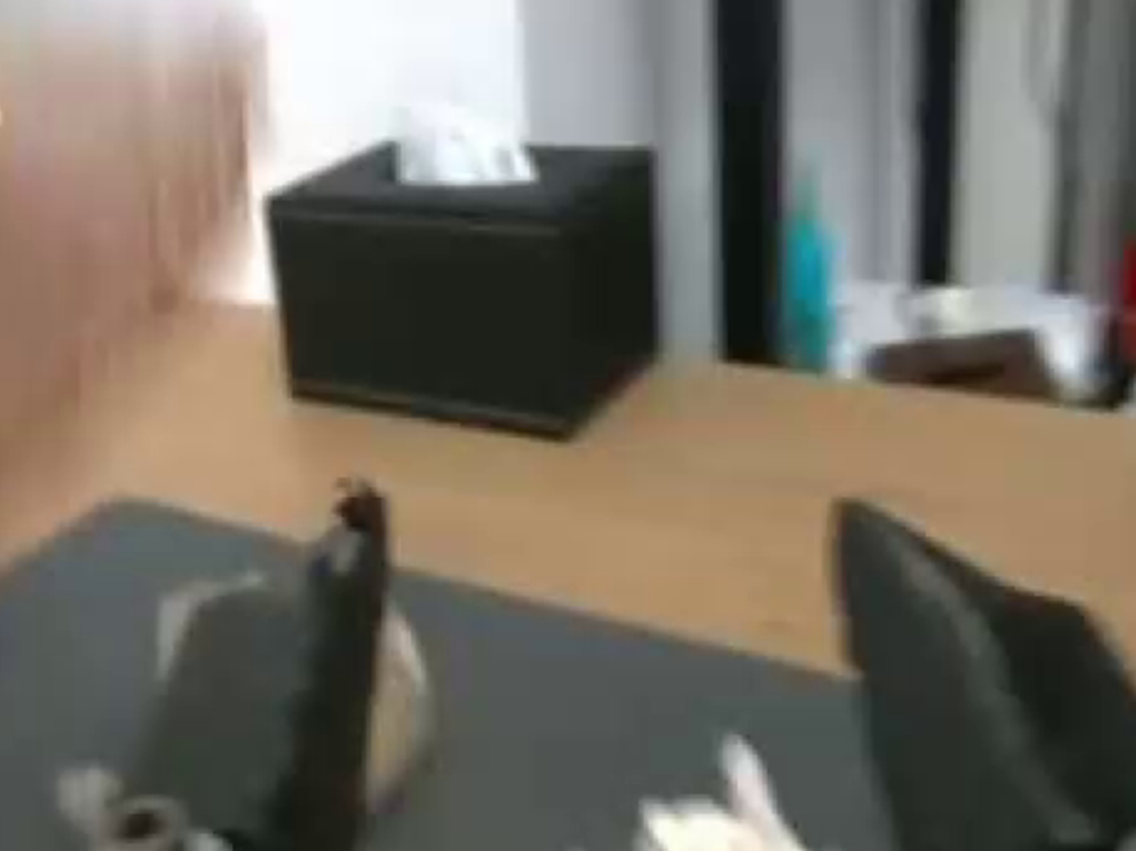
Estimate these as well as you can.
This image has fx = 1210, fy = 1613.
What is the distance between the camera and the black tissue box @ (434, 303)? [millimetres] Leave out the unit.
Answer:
673
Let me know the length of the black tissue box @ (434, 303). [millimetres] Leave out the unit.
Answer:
226
